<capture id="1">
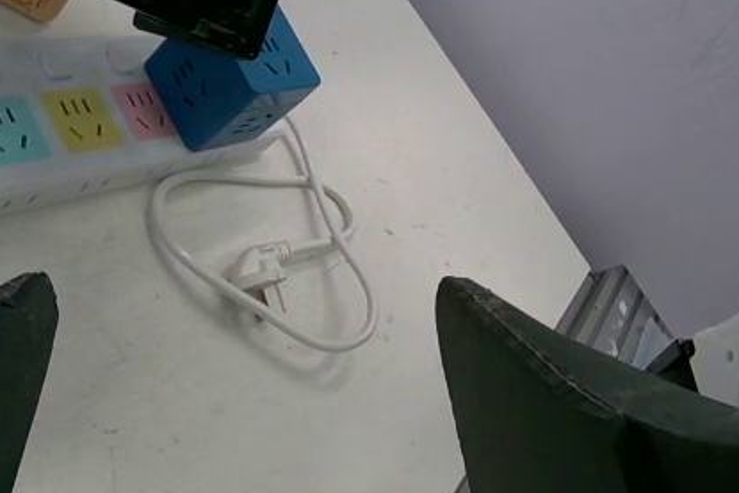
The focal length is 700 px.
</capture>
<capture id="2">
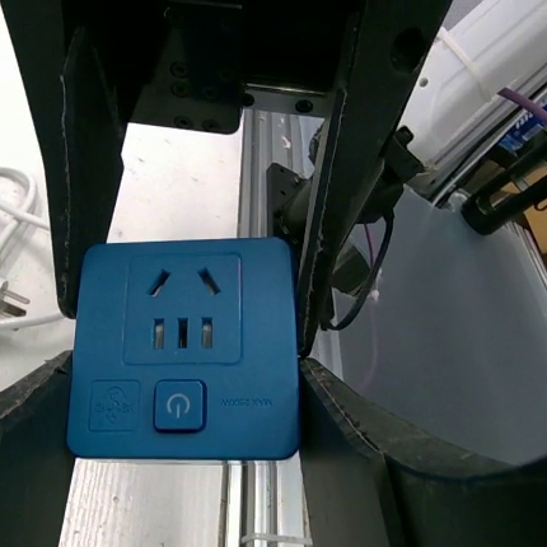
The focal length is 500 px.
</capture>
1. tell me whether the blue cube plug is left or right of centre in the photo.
left
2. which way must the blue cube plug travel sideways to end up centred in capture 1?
right
